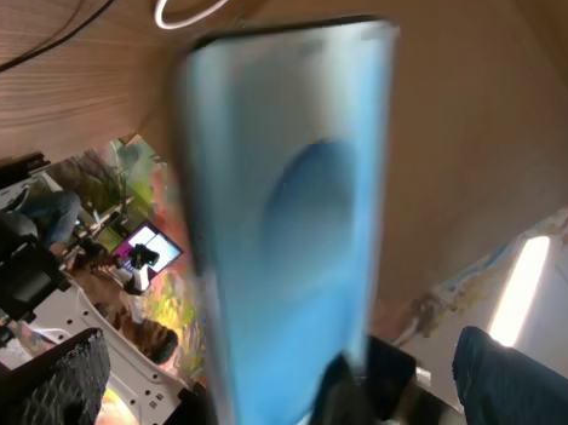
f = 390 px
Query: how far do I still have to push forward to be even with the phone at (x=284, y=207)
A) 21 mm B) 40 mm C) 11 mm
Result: A
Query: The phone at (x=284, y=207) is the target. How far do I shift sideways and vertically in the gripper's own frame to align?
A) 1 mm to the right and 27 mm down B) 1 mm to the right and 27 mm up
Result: B
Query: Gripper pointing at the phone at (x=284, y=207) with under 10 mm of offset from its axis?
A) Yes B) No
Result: B
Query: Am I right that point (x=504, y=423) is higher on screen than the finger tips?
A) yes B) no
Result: B
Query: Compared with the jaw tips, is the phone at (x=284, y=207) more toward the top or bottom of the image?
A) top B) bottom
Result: A
